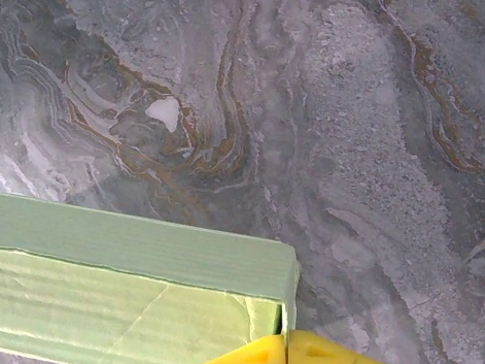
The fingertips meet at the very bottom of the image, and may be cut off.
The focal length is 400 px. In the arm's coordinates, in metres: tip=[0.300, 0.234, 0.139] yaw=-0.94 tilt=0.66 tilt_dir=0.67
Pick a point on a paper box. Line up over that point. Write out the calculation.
Paper box: pixel (116, 290)
Where the gripper would land: (291, 319)
Gap right in the picture ≈ -0.047 m
Gap up in the picture ≈ 0.015 m
Picture right, in the arm's axes = (cos(yaw), sin(yaw)) = (cos(-0.94), sin(-0.94)) = (0.590, -0.808)
Picture up, in the arm's axes = (-sin(yaw), cos(yaw)) = (0.808, 0.590)
Move = gap right · picture right + gap up · picture up = -0.047 · (0.590, -0.808) + 0.015 · (0.808, 0.590) = (-0.016, 0.047) m
Target = tip + move = (0.300, 0.234) + (-0.016, 0.047) = (0.284, 0.281) m
Length of the move = √((-0.016)² + 0.047²) = 0.050 m
Lined up before moving (within 0.02 m)? 0.050 ≥ 0.02, so no
